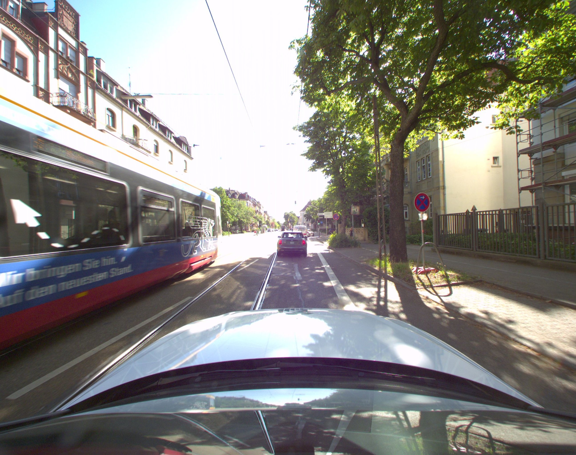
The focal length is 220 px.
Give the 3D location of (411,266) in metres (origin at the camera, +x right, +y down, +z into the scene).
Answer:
(4.14, 1.38, 7.50)

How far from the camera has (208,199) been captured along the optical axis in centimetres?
885

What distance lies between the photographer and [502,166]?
19843 mm

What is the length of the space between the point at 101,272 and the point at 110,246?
462 millimetres

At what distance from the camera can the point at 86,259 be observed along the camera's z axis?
10.9 ft

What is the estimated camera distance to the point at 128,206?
25.3ft

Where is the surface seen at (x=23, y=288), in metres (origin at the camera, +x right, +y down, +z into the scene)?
(-3.12, 0.72, 2.51)

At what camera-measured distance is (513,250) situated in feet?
31.0

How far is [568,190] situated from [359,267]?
39.9 ft

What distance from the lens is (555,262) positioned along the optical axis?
662 centimetres

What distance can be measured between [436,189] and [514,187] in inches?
241

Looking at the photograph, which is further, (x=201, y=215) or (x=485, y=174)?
(x=485, y=174)

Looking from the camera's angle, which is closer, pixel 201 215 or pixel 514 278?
pixel 514 278

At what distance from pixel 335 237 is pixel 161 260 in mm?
14620

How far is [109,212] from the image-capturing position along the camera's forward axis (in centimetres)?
655

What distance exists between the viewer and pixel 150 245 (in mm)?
4913

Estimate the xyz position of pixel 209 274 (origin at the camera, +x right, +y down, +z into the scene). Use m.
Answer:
(-2.81, 1.63, 7.36)

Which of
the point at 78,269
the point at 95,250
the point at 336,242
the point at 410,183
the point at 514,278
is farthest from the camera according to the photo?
the point at 410,183

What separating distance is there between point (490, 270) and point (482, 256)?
2962mm

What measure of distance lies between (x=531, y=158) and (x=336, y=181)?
1112 cm

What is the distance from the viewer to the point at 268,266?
866 centimetres

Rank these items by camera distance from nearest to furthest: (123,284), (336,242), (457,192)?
(123,284) → (336,242) → (457,192)
